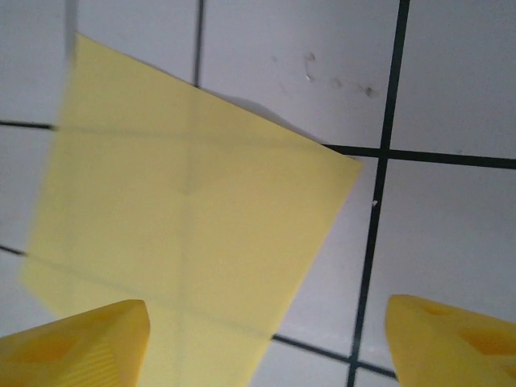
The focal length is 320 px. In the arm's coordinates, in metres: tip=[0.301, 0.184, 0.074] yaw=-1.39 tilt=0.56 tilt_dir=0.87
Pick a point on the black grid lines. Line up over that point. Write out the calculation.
Black grid lines: pixel (371, 234)
Where the gripper would land: (314, 260)
Offset right in the image ~ 0.026 m
Offset up in the image ~ 0.014 m
Image right, in the arm's axes = (cos(yaw), sin(yaw)) = (cos(-1.39), sin(-1.39)) = (0.180, -0.984)
Image up, in the arm's axes = (-sin(yaw), cos(yaw)) = (0.984, 0.180)
Move = offset right * image right + offset up * image up = 0.026 * (0.180, -0.984) + 0.014 * (0.984, 0.180) = (0.018, -0.023) m
New position = tip + move = (0.301, 0.184) + (0.018, -0.023) = (0.319, 0.161) m
Length of the move = sqrt(0.018**2 + (-0.023)**2) = 0.029 m
Lined up before moving (within 0.02 m)? 0.029 >= 0.02, so no
